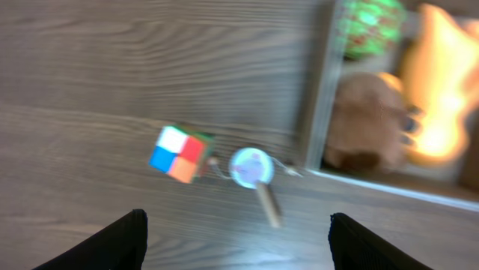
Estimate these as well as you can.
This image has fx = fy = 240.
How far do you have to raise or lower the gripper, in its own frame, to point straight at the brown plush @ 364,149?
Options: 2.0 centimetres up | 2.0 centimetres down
2.0 centimetres down

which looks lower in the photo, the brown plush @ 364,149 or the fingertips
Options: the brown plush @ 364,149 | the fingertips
the fingertips

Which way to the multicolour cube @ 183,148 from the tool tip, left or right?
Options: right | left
left

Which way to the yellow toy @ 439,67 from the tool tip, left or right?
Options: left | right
right

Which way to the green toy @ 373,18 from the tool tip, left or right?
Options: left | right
right

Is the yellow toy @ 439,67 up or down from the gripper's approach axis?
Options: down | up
up

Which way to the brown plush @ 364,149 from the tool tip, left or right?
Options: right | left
right

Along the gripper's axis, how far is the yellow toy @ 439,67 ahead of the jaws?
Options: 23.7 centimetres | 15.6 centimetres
15.6 centimetres

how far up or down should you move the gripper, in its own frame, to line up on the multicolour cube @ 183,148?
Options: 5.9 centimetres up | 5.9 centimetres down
5.9 centimetres down

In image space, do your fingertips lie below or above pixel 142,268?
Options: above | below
above

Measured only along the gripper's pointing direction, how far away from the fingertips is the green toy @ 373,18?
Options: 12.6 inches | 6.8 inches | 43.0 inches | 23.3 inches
6.8 inches

